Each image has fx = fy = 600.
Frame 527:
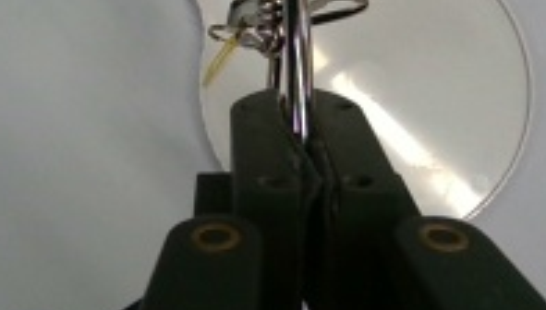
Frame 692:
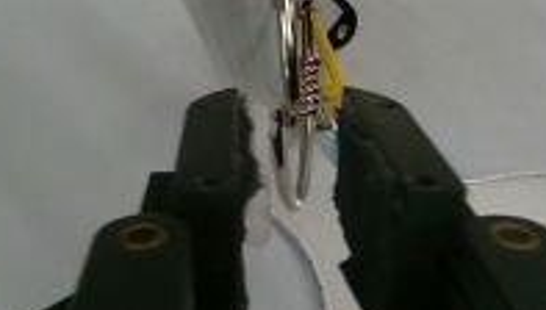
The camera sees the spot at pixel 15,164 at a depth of 10.5 inches.
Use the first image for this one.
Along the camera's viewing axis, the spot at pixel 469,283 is 2.6 inches out.
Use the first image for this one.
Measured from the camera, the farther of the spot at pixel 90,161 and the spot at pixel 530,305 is the spot at pixel 90,161.
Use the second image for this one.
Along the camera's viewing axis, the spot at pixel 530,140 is 10.0 inches out.
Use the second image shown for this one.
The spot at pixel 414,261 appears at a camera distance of 3.1 inches.
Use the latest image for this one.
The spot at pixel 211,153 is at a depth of 3.4 inches.
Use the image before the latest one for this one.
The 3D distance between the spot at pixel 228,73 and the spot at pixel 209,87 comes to 0.5 inches.
